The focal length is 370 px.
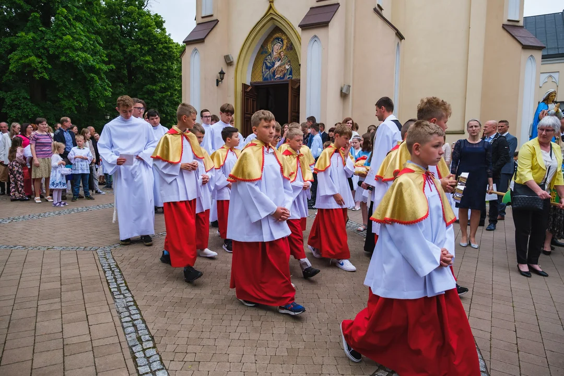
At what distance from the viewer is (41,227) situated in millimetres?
7227

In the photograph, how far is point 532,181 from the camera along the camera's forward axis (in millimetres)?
4738

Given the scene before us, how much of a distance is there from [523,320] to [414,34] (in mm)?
13533

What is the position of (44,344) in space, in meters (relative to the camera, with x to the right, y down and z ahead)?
(-1.98, 1.30, 3.12)

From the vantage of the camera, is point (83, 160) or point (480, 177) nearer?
point (480, 177)

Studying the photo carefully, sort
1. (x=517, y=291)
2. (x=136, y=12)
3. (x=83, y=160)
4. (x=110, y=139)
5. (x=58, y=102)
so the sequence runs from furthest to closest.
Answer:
(x=136, y=12) > (x=58, y=102) > (x=83, y=160) > (x=110, y=139) > (x=517, y=291)

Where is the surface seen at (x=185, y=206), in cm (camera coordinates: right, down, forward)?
(-120, 23, 464)

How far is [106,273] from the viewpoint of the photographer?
4.77m

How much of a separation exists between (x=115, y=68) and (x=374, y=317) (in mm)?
25423

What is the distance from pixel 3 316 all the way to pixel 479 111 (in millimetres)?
14699

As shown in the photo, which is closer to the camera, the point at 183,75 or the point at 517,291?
the point at 517,291

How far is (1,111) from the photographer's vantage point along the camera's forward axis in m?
19.7

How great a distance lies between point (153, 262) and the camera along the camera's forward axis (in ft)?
17.4

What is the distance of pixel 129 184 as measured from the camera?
6.22 m

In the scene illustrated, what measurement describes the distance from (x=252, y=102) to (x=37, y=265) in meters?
11.0

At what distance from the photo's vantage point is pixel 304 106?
12484 millimetres

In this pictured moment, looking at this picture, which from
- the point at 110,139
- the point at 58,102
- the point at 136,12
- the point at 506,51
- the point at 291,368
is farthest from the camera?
the point at 136,12

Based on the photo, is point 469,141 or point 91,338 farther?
point 469,141

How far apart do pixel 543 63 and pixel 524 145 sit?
106ft

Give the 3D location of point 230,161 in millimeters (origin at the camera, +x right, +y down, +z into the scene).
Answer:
(-864, -443, 6289)

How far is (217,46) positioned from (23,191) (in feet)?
27.3

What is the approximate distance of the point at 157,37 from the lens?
88.2ft

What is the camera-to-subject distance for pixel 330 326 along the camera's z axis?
3506 mm
